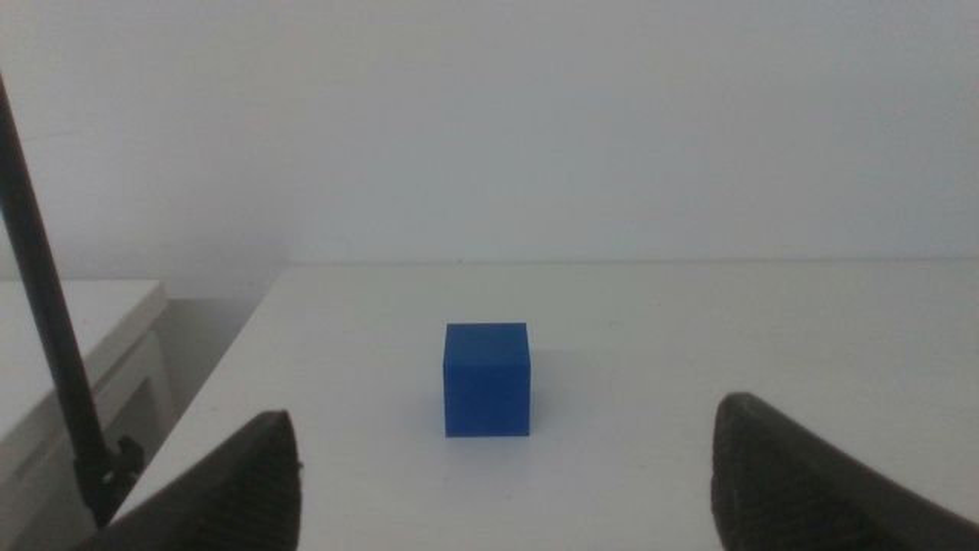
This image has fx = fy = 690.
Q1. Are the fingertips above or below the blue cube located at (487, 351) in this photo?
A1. Below.

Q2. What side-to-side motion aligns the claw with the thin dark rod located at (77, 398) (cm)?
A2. Left: 27.5cm.

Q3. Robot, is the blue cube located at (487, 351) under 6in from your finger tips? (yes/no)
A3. No.

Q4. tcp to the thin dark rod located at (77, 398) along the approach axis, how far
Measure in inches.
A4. 11.8in.

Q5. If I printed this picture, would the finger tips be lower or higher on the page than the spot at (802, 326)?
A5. Lower.

